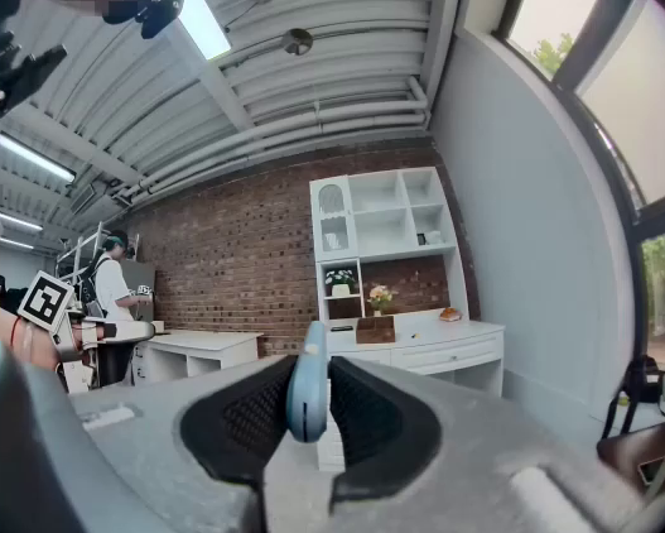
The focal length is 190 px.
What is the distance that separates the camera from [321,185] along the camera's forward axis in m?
1.407

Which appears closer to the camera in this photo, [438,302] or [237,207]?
[438,302]

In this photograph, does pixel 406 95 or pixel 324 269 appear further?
pixel 406 95

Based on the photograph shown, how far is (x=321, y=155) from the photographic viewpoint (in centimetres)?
183.4

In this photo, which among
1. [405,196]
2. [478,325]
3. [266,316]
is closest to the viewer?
[478,325]

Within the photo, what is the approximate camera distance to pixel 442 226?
53.07 inches

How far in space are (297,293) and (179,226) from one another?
1749 mm

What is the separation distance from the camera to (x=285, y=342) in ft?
5.117

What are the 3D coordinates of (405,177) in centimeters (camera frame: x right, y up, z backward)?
(60.0, 71.2, -141.3)

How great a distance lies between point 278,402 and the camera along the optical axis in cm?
8.1

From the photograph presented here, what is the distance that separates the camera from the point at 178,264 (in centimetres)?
181.0

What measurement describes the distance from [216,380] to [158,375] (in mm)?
1979

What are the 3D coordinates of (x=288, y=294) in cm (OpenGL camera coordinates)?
(-38.5, -25.1, -162.6)

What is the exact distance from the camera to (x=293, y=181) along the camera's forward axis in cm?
181.3

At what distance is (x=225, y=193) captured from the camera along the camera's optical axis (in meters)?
1.888

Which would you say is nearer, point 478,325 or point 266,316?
point 478,325

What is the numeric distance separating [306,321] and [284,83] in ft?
7.292

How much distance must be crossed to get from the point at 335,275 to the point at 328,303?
35.1 cm

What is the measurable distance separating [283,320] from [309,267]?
521mm

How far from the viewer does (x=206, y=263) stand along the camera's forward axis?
1.767 meters

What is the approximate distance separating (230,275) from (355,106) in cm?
195.3

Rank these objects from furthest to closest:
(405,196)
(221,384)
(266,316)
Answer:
(266,316) → (405,196) → (221,384)

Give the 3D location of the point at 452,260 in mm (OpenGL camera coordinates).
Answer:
(884, 37, -1294)
